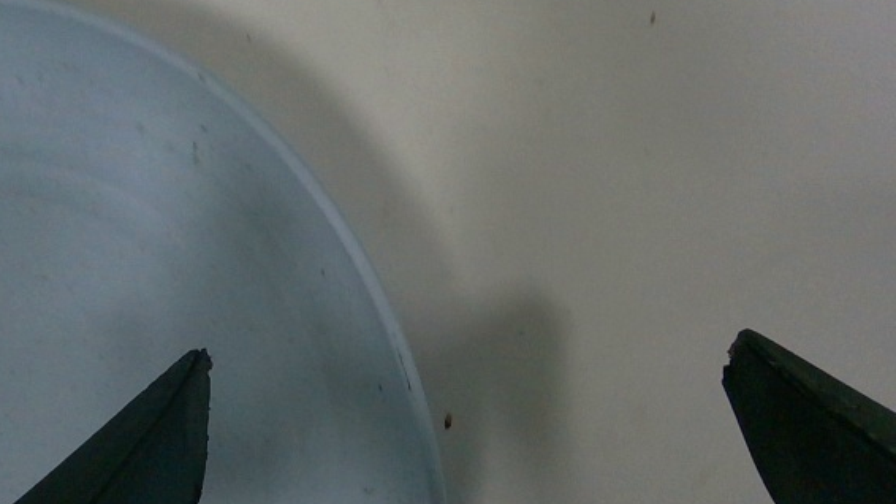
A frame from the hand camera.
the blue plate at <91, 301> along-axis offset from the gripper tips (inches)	1.5
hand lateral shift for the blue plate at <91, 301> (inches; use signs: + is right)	-3.0
